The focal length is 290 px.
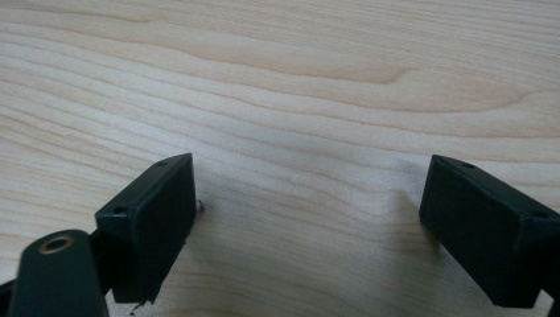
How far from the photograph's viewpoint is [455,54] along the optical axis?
0.139 meters

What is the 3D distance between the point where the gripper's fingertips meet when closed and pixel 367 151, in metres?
0.028

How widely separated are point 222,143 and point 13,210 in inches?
3.15

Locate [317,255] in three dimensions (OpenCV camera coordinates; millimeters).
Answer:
(13, 33, 98)

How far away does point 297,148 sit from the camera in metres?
0.116

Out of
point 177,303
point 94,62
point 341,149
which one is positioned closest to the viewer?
point 177,303

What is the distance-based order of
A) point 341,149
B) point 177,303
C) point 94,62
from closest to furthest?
point 177,303, point 341,149, point 94,62

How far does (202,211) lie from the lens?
10.5 centimetres

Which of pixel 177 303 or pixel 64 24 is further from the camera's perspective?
pixel 64 24

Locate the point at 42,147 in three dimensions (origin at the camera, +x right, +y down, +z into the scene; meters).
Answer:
(-0.097, -0.004, 0.117)

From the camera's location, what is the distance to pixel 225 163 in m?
0.114

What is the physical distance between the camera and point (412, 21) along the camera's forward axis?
0.150 meters

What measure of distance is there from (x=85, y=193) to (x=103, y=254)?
0.198 feet

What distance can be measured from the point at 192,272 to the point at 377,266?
0.204 ft

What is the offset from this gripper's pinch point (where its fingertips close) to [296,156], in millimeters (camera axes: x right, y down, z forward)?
(-2, -7, 2)

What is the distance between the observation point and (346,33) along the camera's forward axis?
14.6 centimetres

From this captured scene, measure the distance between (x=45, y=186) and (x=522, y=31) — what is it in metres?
0.231

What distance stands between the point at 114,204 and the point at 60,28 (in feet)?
0.460

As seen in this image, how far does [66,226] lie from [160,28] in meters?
0.104

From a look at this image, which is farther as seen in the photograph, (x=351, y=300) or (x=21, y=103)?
(x=21, y=103)

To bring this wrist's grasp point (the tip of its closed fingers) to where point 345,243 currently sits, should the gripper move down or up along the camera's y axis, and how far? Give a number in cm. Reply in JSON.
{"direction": "down", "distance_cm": 2.3}

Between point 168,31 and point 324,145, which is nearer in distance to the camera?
point 324,145

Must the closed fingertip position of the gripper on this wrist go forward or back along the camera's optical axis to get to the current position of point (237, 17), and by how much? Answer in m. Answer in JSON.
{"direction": "forward", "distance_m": 0.039}

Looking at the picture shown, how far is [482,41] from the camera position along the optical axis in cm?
14.3

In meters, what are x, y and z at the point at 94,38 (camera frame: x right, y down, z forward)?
(-0.094, -0.061, 0.145)

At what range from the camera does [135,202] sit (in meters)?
0.063

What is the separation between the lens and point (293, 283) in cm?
9.4
